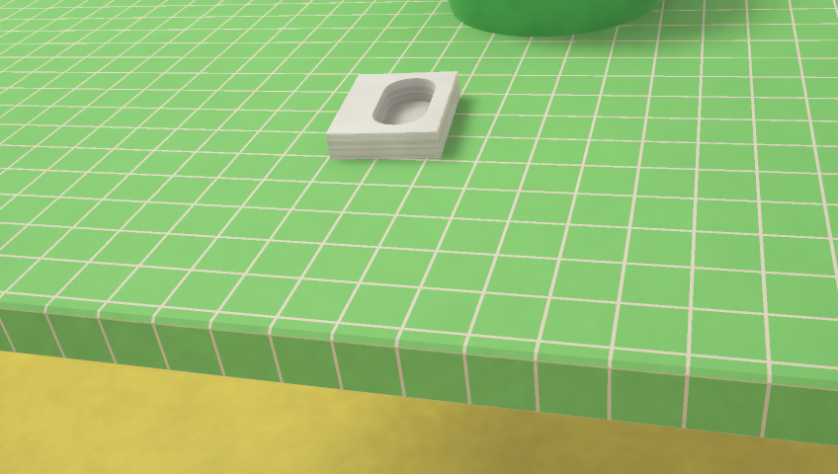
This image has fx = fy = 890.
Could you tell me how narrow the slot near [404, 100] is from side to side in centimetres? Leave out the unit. 2.9
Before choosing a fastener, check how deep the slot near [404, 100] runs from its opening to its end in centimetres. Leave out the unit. 1.4
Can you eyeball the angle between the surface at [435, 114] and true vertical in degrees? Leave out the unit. 90
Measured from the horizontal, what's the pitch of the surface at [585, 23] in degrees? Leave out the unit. 76
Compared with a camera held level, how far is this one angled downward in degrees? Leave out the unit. 33
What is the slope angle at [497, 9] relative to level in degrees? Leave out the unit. 76
